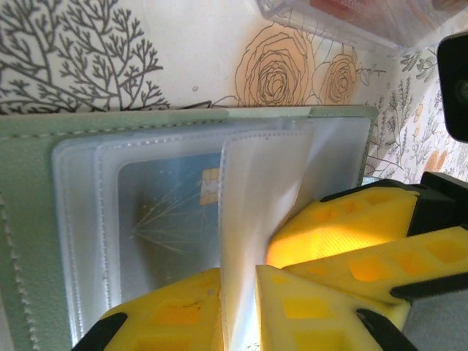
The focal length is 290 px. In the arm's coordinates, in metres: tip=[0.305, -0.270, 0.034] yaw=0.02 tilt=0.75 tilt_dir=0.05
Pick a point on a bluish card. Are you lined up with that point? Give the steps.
Bluish card: at (172, 211)
Spot straight below the gripper: (219, 262)
Error right in the picture ≈ -0.013 m
Error up in the picture ≈ 0.025 m
Picture right, in the arm's axes = (cos(yaw), sin(yaw)) = (cos(0.02), sin(0.02)) = (1.000, 0.020)
Picture up, in the arm's axes = (-sin(yaw), cos(yaw)) = (-0.020, 1.000)
Move = error right × picture right + error up × picture up = -0.013 × (1.000, 0.020) + 0.025 × (-0.020, 1.000) = (-0.013, 0.025) m
Target = tip + move = (0.305, -0.270) + (-0.013, 0.025) = (0.292, -0.245) m
Distance to move = √((-0.013)² + 0.025²) = 0.028 m
Lined up (within 0.02 m)? 0.028 ≥ 0.02, so no
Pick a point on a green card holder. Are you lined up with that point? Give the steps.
Green card holder: at (29, 241)
Spot straight below the gripper: (219, 262)
Error right in the picture ≈ -0.048 m
Error up in the picture ≈ 0.032 m
Picture right, in the arm's axes = (cos(yaw), sin(yaw)) = (cos(0.02), sin(0.02)) = (1.000, 0.020)
Picture up, in the arm's axes = (-sin(yaw), cos(yaw)) = (-0.020, 1.000)
Move = error right × picture right + error up × picture up = -0.048 × (1.000, 0.020) + 0.032 × (-0.020, 1.000) = (-0.049, 0.031) m
Target = tip + move = (0.305, -0.270) + (-0.049, 0.031) = (0.256, -0.239) m
Distance to move = √((-0.049)² + 0.031²) = 0.058 m
Lined up (within 0.02 m)? 0.058 ≥ 0.02, so no
